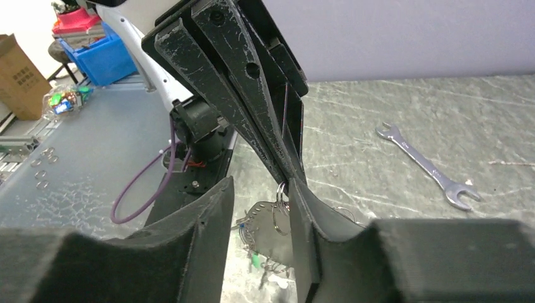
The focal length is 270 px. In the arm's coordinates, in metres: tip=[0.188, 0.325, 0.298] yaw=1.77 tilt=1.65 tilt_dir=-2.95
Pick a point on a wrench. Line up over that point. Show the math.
Wrench: pixel (453, 189)
Going straight down, the gripper lands: below the image
Error right in the image ≈ 0.280 m
Error up in the image ≈ 0.180 m
Image right, in the arm's axes = (cos(yaw), sin(yaw)) = (cos(1.77), sin(1.77)) = (-0.198, 0.980)
Image up, in the arm's axes = (-sin(yaw), cos(yaw)) = (-0.980, -0.198)
Move = error right * image right + error up * image up = 0.280 * (-0.198, 0.980) + 0.180 * (-0.980, -0.198) = (-0.232, 0.239) m
Target = tip + move = (0.188, 0.325) + (-0.232, 0.239) = (-0.044, 0.564) m
Length of the move = sqrt((-0.232)^2 + 0.239^2) = 0.333 m
Already lined up (within 0.02 m)? 0.333 >= 0.02, so no
